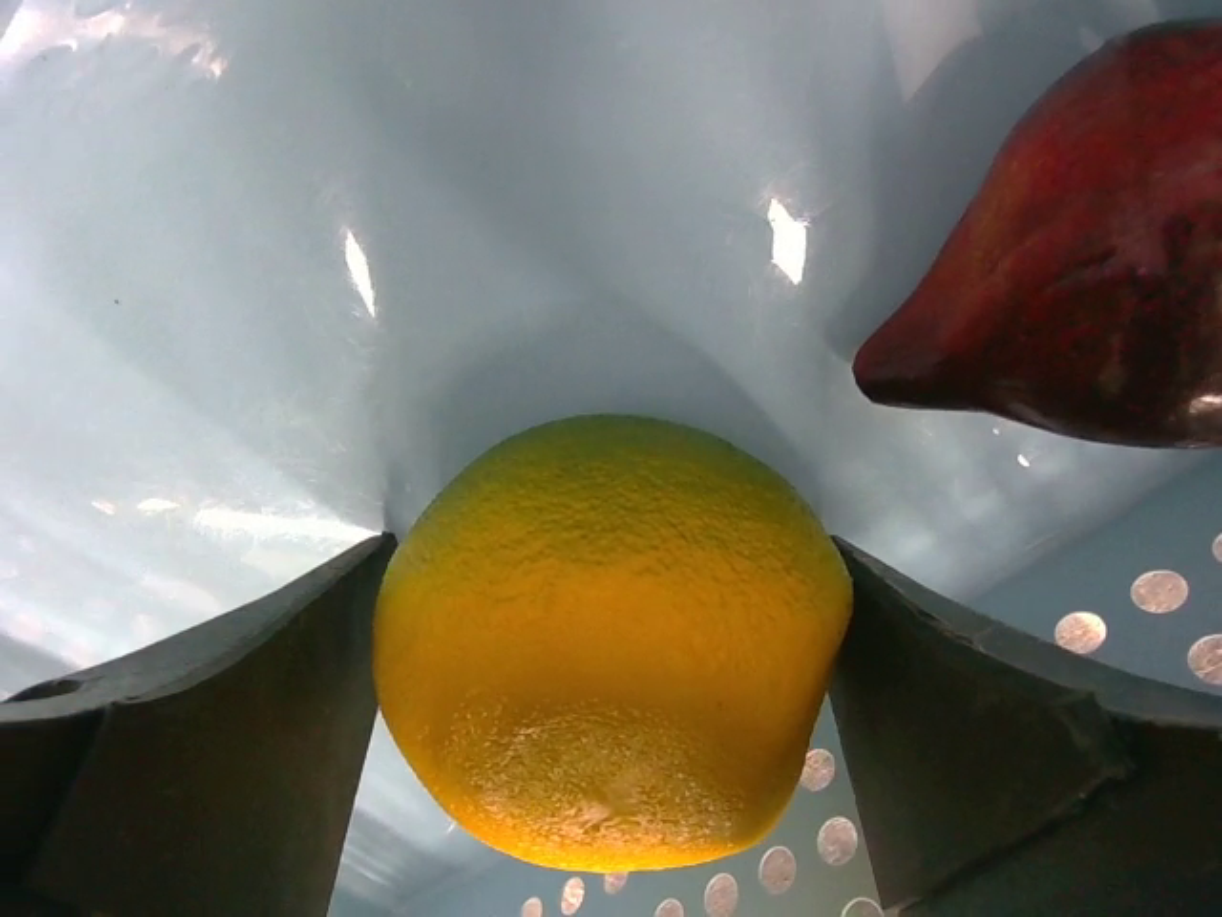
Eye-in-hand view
how wide the orange fruit at x=613, y=619 is, in centimetres?
7.2 cm.

What's the camera depth reading for the orange fruit at x=613, y=619, in centimetres?
10.6 cm.

Please determine how far apart the orange fruit at x=613, y=619 and the red fruit at x=1062, y=314 are. Measure in centimetres.
6.9 cm.

